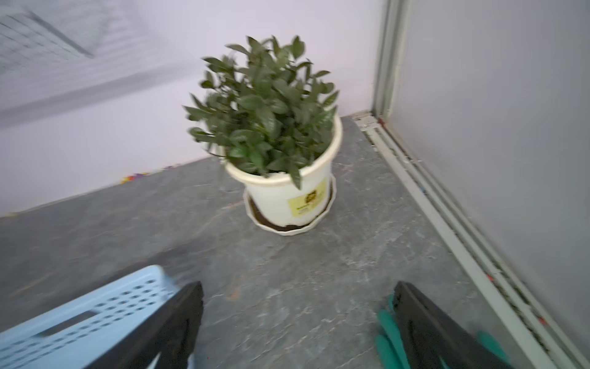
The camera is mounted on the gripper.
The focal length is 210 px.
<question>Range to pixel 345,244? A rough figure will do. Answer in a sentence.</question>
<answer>Looking through the camera, pixel 345,244 is about 32 cm away.</answer>
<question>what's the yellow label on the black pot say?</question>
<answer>The pot is white, not black, and the label's text isn't readable.</answer>
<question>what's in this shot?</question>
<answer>A leafy green plant in a white pot and saucer on a grey surface, with a pale blue plastic item at lower left, something green at lower right, and dark gripper fingers at the bottom edge.</answer>
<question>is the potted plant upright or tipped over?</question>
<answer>The potted plant is standing upright.</answer>
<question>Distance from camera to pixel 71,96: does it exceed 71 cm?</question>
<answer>No</answer>
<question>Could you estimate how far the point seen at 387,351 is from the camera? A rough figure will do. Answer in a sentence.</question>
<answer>From where the picture was taken, the point seen at 387,351 is about 23 cm away.</answer>
